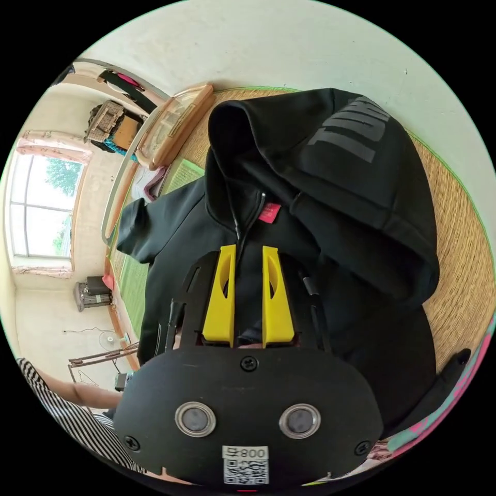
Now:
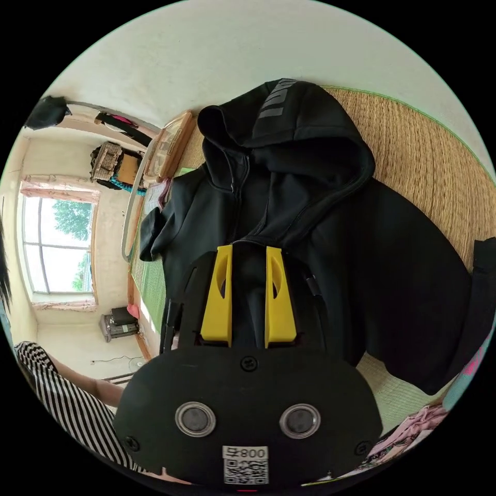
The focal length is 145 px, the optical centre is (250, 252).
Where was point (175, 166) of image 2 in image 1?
[176, 151]
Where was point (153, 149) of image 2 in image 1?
[154, 119]
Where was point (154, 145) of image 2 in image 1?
[157, 115]
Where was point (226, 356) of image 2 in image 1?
on the gripper
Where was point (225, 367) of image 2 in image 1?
on the gripper
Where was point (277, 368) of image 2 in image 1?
on the gripper
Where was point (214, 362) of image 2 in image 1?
on the gripper
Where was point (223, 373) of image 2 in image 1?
on the gripper
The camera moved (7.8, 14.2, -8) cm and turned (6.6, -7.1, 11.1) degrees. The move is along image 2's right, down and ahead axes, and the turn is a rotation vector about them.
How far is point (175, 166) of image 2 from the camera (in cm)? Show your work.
Same point in image 1: (176, 151)
Lens distortion: too large to triangulate
Depth by eye: about 52.3 cm
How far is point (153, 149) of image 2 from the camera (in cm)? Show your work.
Same point in image 1: (154, 119)
Lens distortion: too large to triangulate
Depth by eye: about 65.6 cm
